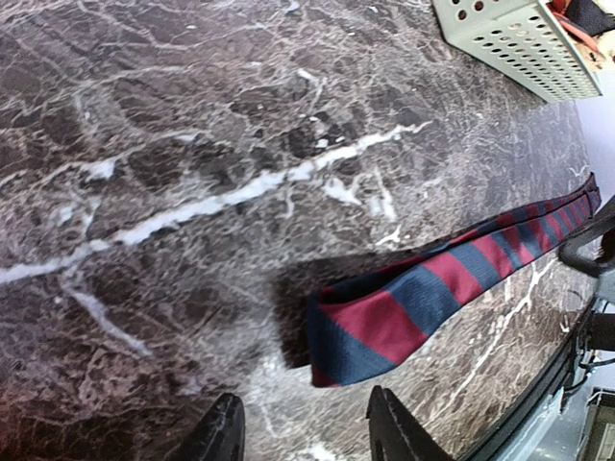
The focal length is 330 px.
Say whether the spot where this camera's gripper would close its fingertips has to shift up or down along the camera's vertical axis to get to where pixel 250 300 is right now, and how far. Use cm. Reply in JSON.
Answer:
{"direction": "up", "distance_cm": 2.9}

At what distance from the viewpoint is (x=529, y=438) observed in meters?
0.264

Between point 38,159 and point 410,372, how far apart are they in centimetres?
19.4

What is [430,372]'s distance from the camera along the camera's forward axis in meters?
0.171

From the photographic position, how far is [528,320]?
0.248m

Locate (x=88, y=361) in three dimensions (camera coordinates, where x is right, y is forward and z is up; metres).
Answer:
(-0.070, 0.089, -0.043)

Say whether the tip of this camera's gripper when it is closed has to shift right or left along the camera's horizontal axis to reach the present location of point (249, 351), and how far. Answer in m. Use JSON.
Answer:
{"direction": "left", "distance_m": 0.021}

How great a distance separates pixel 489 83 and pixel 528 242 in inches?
5.50

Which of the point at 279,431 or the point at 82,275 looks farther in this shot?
the point at 279,431

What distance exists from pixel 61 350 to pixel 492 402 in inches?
11.36

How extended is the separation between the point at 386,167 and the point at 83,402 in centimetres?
16.5

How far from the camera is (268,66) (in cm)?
12.8

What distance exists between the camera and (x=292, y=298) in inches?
5.07

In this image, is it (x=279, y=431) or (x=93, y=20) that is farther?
(x=279, y=431)

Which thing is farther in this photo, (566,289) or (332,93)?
(566,289)

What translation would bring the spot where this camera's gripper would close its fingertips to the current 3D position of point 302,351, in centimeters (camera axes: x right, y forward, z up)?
(-0.1, 3.7, 0.5)

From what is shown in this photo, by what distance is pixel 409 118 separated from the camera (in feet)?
0.560

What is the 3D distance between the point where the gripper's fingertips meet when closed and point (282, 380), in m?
0.034

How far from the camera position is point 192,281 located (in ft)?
0.359

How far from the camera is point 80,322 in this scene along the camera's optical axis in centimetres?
8.9

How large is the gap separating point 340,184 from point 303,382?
0.087m

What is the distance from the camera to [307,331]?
5.16 inches

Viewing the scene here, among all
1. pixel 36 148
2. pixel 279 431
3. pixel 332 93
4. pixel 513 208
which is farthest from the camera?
pixel 513 208

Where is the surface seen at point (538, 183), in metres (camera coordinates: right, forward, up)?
(0.245, 0.274, 0.049)

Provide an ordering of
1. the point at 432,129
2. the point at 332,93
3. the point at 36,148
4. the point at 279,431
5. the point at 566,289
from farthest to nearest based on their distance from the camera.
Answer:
the point at 566,289, the point at 432,129, the point at 332,93, the point at 279,431, the point at 36,148

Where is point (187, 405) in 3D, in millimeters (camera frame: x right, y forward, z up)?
(-41, 105, -64)
